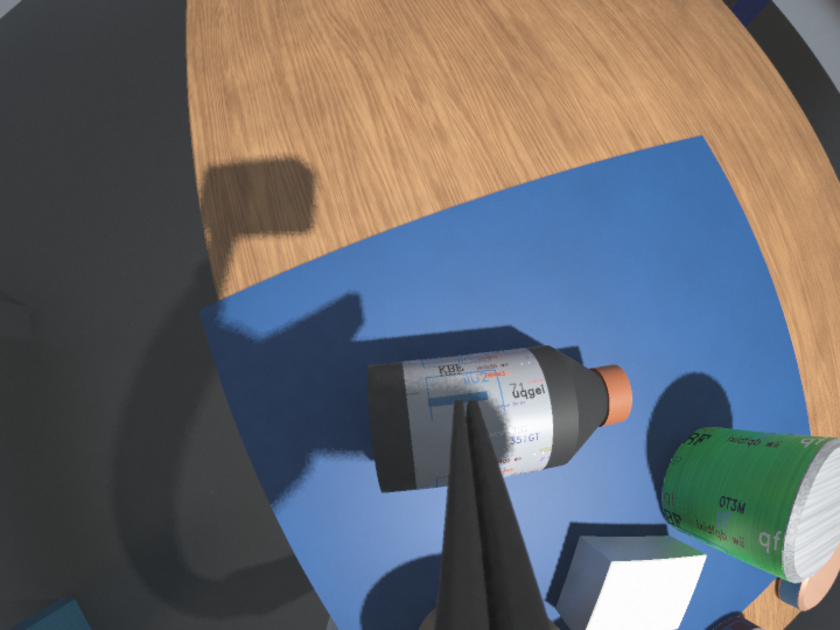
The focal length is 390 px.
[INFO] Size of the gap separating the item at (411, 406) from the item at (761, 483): 0.07m
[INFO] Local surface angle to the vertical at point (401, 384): 47 degrees
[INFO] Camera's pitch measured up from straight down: 9 degrees
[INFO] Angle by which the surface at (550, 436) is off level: 18 degrees
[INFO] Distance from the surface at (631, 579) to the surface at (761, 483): 0.08m
